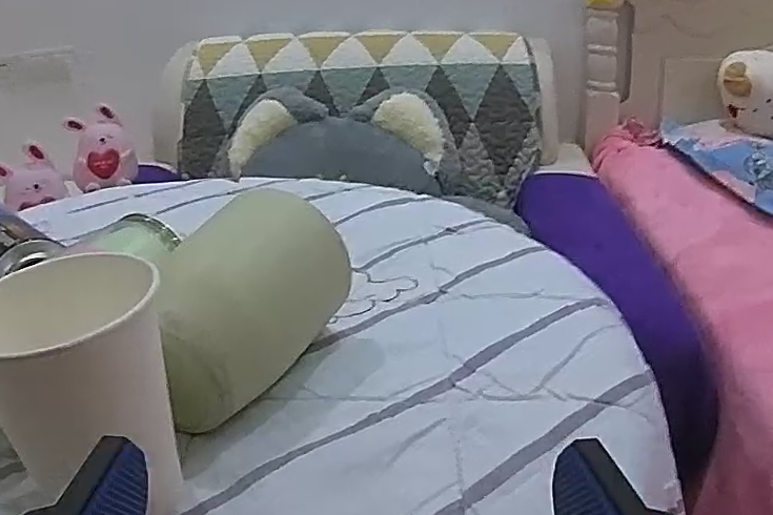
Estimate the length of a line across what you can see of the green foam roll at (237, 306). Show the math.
True span ≈ 7.0 cm
Endpoints: (182, 244), (290, 366)
Span in the image = sqrt((290 - 182)^2 + (366 - 244)^2) = 163 px
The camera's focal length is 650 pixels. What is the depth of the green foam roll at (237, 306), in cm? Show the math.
Depth = focal length * true span / span in the image = 650 * 7.0 / 163 = 27.9 cm
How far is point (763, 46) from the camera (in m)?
1.08
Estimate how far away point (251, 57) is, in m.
1.18
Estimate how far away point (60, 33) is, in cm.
133.8
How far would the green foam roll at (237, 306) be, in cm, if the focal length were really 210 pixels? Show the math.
Depth = focal length * true span / span in the image = 210 * 7.0 / 163 = 9.0 cm
